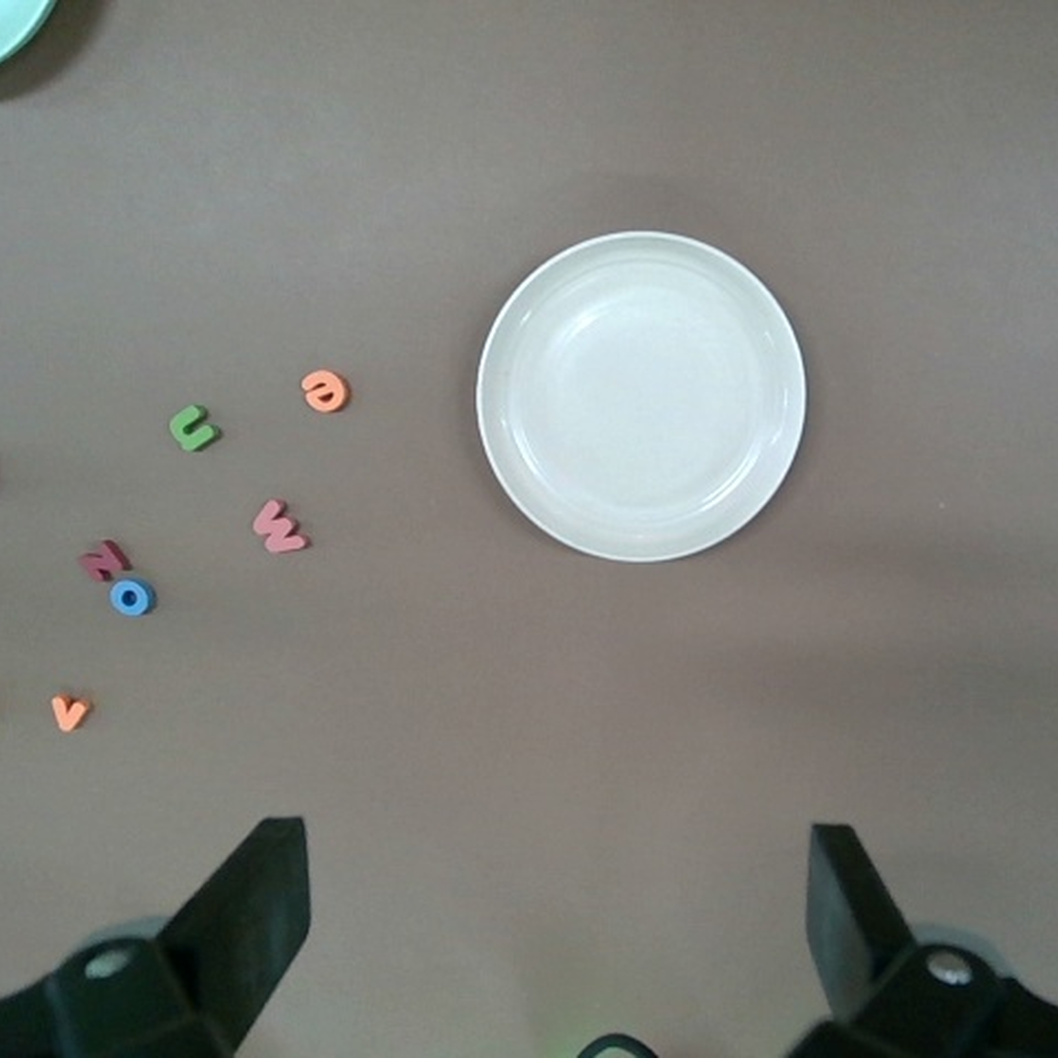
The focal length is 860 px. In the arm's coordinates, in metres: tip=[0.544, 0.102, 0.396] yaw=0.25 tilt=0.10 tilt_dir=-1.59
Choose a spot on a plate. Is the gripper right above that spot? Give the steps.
Plate: at (640, 391)
Spot straight below the gripper: (615, 497)
Offset right in the picture ≈ 0.016 m
Offset up in the picture ≈ 0.067 m
Picture right, in the arm's axes = (cos(yaw), sin(yaw)) = (cos(0.25), sin(0.25)) = (0.969, 0.247)
Picture up, in the arm's axes = (-sin(yaw), cos(yaw)) = (-0.247, 0.969)
Move = offset right · picture right + offset up · picture up = 0.016 · (0.969, 0.247) + 0.067 · (-0.247, 0.969) = (-0.001, 0.069) m
Target = tip + move = (0.544, 0.102) + (-0.001, 0.069) = (0.543, 0.171) m
Length of the move = √((-0.001)² + 0.069²) = 0.069 m
Lined up (within 0.02 m)? 0.069 ≥ 0.02, so no
